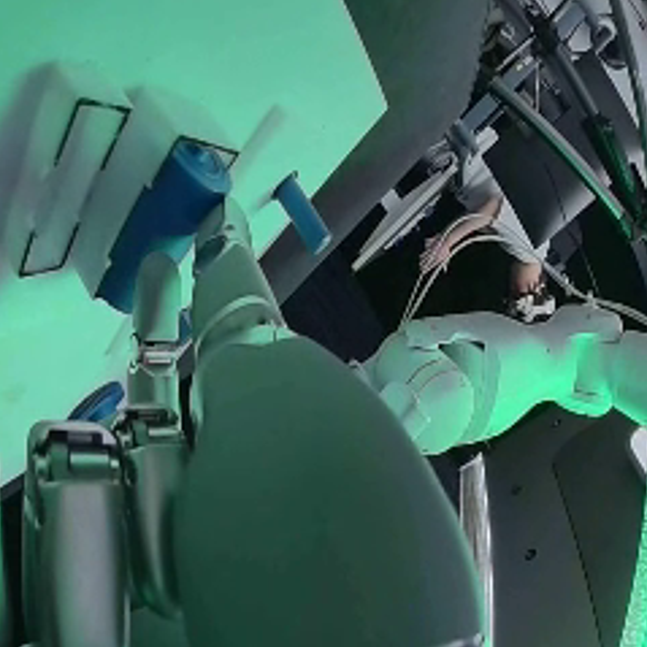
Prompt: What depth does the camera see the spot at pixel (9,180) at? A rough figure will do.
Response: Maybe 8 centimeters.

Prompt: What's the range from the camera to the spot at pixel (223,182)? A rough figure will do.
Response: Roughly 12 centimeters from the viewpoint.

Prompt: I'd like the distance from the camera to the spot at pixel (58,385). A rough figure will do.
Response: Maybe 20 centimeters.

